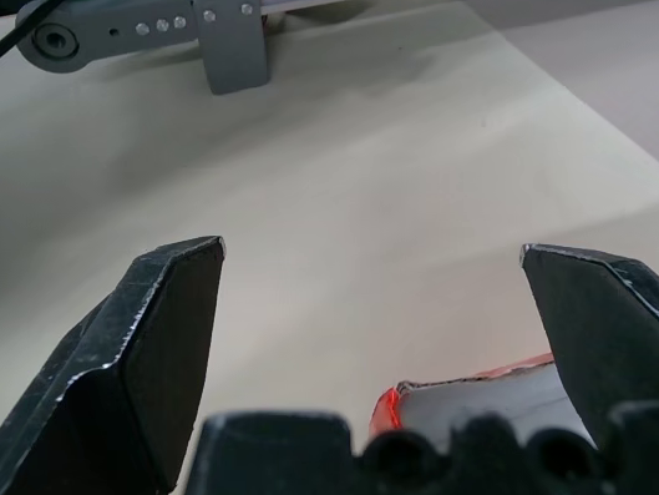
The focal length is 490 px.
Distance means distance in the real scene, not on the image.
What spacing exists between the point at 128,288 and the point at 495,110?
0.303m

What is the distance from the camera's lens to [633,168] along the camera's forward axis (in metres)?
0.290

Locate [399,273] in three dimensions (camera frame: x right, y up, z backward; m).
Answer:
(0.034, -0.013, -0.240)

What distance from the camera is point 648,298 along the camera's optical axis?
6.9 cm

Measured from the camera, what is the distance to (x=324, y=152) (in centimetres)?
29.6

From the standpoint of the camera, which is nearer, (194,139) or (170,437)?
(170,437)

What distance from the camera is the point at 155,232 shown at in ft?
0.842

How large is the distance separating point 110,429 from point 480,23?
40.9 cm

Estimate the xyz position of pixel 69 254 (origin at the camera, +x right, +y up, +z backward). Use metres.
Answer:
(-0.130, -0.004, -0.248)

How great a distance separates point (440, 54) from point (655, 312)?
0.332 metres

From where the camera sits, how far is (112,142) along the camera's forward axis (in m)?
0.297

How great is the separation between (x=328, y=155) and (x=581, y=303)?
22.5 cm

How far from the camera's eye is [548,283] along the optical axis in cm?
9.5

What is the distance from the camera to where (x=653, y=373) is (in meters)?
0.066

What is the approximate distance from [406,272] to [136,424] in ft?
0.620

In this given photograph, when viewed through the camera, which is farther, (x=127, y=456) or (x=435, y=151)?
(x=435, y=151)

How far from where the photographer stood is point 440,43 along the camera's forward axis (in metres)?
0.367

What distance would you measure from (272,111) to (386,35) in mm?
123

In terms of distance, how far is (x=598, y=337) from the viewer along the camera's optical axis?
0.257 ft

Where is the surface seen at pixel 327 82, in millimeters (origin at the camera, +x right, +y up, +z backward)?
(-2, 114, -336)

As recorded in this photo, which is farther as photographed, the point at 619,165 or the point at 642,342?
the point at 619,165
